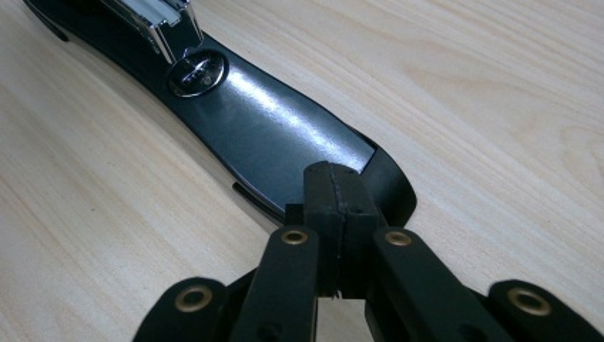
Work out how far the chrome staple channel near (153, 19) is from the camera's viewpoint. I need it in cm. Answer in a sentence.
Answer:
The distance between the lens and the chrome staple channel near (153, 19) is 11.4cm.
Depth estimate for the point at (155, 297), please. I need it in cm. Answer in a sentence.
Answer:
The distance from the camera to the point at (155, 297) is 11.5cm.
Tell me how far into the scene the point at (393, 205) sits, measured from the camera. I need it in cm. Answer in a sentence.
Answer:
The range from the camera to the point at (393, 205) is 11.6cm.
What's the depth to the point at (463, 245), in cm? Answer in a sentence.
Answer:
In camera coordinates, the point at (463, 245) has a depth of 12.1cm.
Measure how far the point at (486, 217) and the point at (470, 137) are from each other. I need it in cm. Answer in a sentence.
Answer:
The segment joining the point at (486, 217) and the point at (470, 137) has a length of 3.7cm.
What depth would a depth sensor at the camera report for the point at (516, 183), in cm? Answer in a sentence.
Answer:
The distance between the lens and the point at (516, 183) is 13.0cm.
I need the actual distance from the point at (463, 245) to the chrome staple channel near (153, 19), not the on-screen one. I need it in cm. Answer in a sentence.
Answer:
Measured point to point, the point at (463, 245) and the chrome staple channel near (153, 19) are 14.6cm apart.
